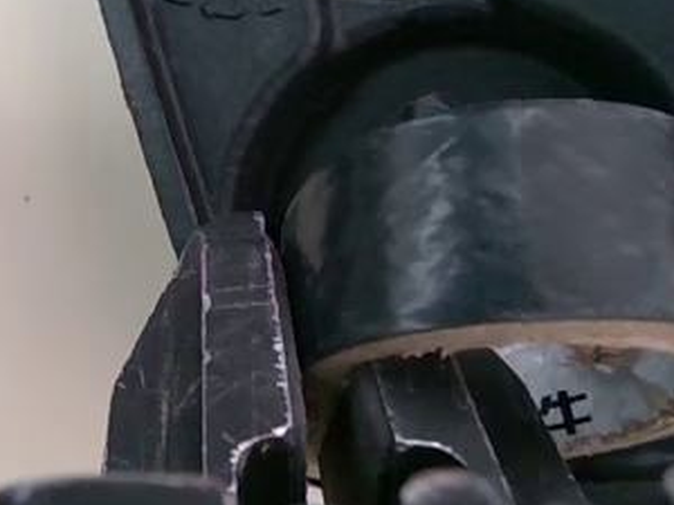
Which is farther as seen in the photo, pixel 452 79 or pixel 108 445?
pixel 452 79

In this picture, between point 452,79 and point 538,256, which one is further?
point 452,79

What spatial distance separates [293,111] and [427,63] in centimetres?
1.9

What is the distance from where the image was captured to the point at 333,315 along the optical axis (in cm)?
7.4

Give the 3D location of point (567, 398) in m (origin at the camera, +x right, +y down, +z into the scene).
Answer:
(0.025, 0.016, 0.102)

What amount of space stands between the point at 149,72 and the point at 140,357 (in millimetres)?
47

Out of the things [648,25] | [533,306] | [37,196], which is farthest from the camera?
[37,196]

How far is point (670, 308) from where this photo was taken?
68 mm

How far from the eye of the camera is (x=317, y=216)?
8.0cm

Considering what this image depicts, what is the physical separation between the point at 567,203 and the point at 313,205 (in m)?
0.02

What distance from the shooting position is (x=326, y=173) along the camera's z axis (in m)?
0.08

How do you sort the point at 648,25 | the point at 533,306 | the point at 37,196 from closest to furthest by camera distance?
the point at 533,306 → the point at 648,25 → the point at 37,196

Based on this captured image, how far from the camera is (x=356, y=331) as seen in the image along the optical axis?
0.07 metres

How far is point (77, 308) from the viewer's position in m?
0.14

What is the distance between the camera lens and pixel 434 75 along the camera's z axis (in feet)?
0.39

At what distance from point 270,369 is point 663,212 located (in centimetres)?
3.2

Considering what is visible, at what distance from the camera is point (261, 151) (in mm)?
116

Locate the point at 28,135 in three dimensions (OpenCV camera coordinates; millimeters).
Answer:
(-50, -19, 139)

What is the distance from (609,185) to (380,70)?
57 mm

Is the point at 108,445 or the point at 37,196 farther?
the point at 37,196

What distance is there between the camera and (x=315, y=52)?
115 millimetres

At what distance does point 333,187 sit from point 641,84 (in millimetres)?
53

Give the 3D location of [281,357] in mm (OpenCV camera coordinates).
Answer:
(-4, 8, 71)
